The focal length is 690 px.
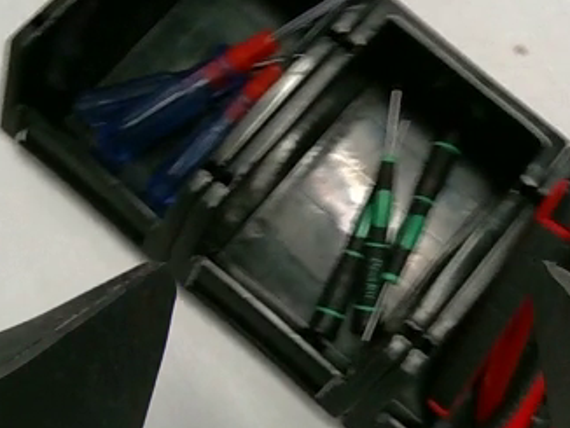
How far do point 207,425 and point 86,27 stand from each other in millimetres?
223

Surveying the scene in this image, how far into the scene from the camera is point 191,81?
1.225ft

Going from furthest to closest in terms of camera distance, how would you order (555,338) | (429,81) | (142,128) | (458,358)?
(142,128) > (429,81) > (458,358) > (555,338)

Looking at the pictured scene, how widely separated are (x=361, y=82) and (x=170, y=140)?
115 mm

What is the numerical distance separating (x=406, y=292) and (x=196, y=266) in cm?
12.0

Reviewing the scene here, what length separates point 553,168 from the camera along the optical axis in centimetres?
32.0

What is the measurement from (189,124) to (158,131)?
0.058ft

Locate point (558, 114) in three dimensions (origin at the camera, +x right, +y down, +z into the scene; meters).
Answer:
(0.169, -0.062, 0.404)

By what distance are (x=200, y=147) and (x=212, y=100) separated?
0.03 meters

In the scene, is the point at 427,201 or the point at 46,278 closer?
the point at 427,201

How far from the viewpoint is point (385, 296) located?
1.247 ft

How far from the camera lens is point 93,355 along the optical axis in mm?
116

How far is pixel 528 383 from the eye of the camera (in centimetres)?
32.1

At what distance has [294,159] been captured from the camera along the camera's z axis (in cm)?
38.9

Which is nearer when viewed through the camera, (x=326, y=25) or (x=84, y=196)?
(x=326, y=25)

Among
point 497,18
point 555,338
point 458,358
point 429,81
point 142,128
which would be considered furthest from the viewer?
point 497,18

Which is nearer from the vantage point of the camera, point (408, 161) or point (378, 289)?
point (378, 289)

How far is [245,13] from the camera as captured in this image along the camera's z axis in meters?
0.43

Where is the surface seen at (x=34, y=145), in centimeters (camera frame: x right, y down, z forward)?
(-13.2, -3.6, 38.5)

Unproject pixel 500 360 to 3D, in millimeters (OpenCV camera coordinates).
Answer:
(106, 73, 328)

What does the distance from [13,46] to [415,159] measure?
22.1cm

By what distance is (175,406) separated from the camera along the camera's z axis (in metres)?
0.39

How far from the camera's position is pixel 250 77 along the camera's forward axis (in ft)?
1.20
